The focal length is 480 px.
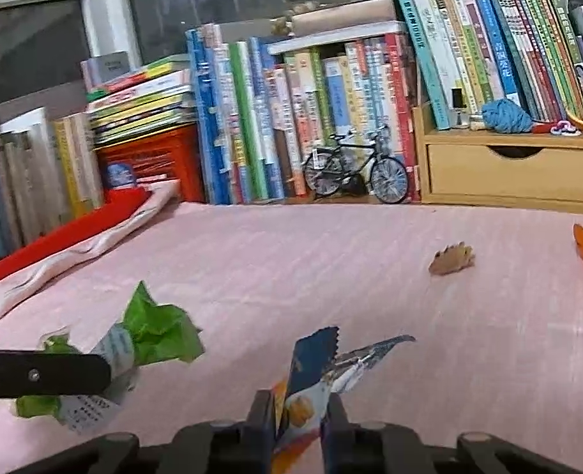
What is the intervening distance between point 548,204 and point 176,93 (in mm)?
585

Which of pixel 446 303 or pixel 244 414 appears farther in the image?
pixel 446 303

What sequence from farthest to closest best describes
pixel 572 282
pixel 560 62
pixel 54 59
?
pixel 54 59, pixel 560 62, pixel 572 282

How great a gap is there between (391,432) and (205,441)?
3.7 centimetres

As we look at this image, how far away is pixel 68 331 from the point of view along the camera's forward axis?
0.442 meters

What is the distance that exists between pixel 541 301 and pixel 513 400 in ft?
0.410

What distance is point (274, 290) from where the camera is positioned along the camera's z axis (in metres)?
0.448

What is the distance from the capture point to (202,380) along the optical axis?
1.094 feet

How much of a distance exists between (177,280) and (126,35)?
0.810m

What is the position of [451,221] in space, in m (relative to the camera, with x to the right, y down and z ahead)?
(0.189, -0.021, 0.545)

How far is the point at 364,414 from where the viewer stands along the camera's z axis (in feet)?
0.891

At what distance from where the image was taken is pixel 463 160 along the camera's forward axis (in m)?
0.594

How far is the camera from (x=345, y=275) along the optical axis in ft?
1.497

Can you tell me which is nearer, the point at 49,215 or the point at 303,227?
the point at 303,227

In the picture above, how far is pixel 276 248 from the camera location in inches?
21.79

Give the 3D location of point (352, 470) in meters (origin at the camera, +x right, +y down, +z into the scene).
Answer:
(0.012, 0.044, 0.083)

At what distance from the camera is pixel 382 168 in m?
0.661
